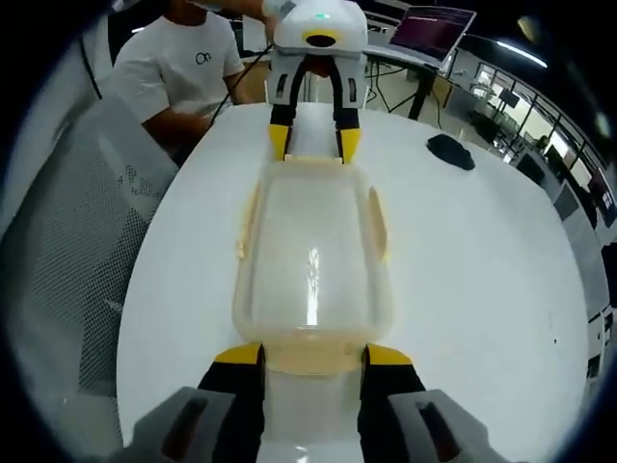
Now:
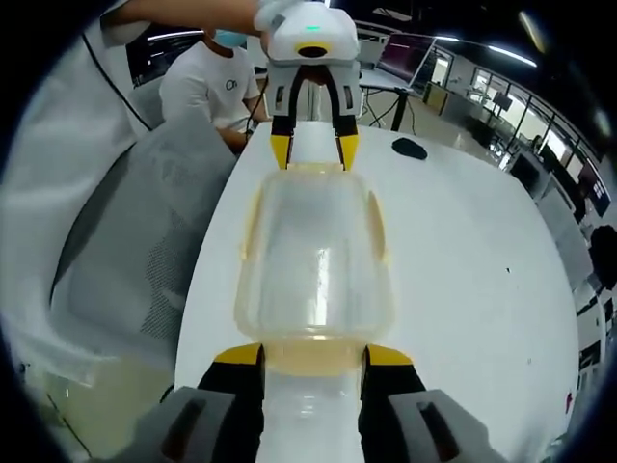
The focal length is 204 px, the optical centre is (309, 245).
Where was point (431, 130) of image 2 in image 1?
[435, 123]
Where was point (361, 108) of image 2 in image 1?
moved
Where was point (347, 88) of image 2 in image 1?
moved
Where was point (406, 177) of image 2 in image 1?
[455, 203]
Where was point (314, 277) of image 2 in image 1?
moved
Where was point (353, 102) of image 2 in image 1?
moved
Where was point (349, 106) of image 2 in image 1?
moved
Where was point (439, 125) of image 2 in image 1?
[443, 118]
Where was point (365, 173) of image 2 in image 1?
[398, 195]
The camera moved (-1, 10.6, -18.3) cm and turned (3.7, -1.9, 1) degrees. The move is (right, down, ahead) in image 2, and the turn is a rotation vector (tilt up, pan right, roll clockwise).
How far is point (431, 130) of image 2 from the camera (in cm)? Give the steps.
Match in image 1: (435, 123)
Lens distortion: too large to triangulate
Depth by eye: about 243.7 cm
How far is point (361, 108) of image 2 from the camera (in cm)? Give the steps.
Match in image 1: it moved, so can't triangulate
Depth by eye: about 17.2 cm
